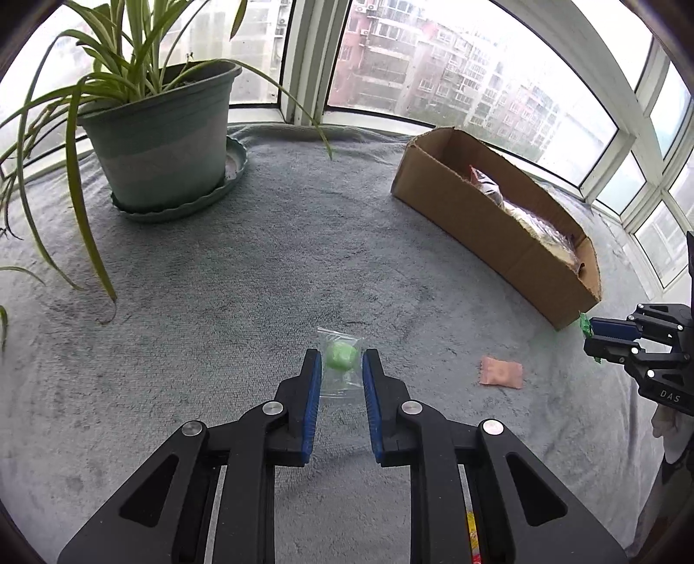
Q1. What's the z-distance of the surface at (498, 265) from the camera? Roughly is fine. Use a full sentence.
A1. Seen from the camera, the surface at (498, 265) lies at a depth of 233 millimeters.

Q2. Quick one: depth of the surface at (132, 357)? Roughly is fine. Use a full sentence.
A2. The surface at (132, 357) has a depth from the camera of 129 millimeters.

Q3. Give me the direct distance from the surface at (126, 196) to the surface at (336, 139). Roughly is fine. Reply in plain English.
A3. Straight-line distance, the surface at (126, 196) to the surface at (336, 139): 266 millimeters.

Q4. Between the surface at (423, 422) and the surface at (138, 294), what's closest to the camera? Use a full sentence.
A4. Comparing how far the surface at (423, 422) and the surface at (138, 294) are from the camera, the nearer is the surface at (423, 422).

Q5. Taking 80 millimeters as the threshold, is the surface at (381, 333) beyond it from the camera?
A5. yes

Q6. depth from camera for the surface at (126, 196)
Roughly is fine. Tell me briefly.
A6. The surface at (126, 196) is at a depth of 161 millimeters.

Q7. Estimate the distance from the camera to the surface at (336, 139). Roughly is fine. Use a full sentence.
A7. The photo places the surface at (336, 139) at a depth of 319 millimeters.

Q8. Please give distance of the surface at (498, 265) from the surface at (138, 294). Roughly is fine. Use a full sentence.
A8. Measured point to point, the surface at (498, 265) and the surface at (138, 294) are 315 millimeters apart.

